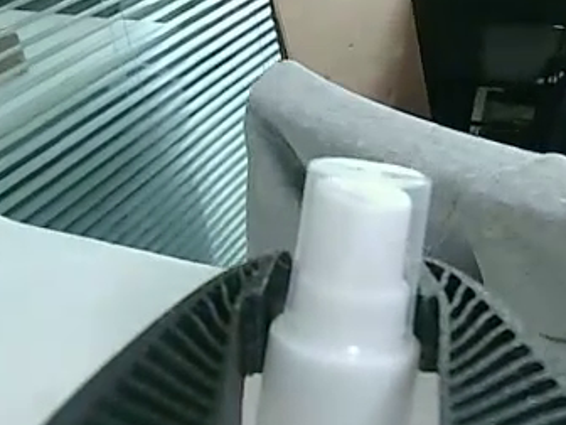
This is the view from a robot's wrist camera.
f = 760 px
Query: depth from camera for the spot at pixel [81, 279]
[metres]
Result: 0.718 meters
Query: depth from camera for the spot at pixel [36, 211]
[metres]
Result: 1.016 meters
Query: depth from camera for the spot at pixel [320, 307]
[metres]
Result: 0.124 meters
